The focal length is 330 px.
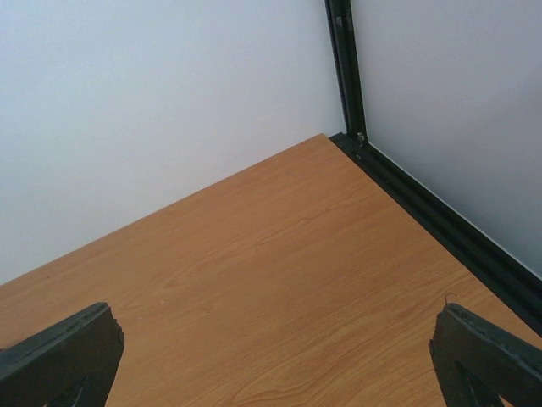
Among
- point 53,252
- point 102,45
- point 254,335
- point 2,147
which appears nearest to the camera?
point 254,335

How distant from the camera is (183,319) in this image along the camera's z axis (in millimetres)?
430

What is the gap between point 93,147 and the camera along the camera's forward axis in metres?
0.52

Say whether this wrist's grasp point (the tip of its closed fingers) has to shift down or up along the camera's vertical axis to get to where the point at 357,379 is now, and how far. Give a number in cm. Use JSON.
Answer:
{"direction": "down", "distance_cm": 13.8}

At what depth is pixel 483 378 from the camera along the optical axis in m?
0.07

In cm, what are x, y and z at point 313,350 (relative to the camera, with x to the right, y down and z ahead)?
(4.5, 15.8, 35.3)

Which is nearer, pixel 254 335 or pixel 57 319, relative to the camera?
pixel 254 335

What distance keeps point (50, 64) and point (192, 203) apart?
0.965ft

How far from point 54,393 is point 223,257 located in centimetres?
42.6

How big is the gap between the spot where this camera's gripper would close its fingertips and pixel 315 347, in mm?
291

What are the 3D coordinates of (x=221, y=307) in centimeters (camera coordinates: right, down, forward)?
(-6.5, 13.5, 42.7)

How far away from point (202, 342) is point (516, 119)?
0.41 meters

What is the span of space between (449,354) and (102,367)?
89 millimetres

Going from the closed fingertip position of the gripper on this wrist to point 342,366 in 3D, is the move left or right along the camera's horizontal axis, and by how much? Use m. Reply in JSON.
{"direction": "right", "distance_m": 0.071}

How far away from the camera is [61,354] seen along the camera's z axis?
6.8 centimetres

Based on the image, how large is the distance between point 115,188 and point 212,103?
0.23m

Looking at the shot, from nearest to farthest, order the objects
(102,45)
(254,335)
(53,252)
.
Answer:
(254,335), (102,45), (53,252)

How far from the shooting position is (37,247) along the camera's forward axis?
59.6 cm

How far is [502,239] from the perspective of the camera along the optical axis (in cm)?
39.4

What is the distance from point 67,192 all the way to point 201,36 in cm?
33.6

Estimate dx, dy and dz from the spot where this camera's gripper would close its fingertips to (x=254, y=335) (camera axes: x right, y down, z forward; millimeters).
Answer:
(-21, 120, 290)

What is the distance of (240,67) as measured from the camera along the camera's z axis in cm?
52.2

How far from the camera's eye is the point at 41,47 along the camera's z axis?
1.383ft

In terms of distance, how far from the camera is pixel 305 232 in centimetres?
47.7

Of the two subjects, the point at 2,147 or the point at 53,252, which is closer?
the point at 2,147

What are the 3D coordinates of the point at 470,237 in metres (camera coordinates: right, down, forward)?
(0.246, 0.043, 0.408)

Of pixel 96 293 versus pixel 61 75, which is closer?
pixel 61 75
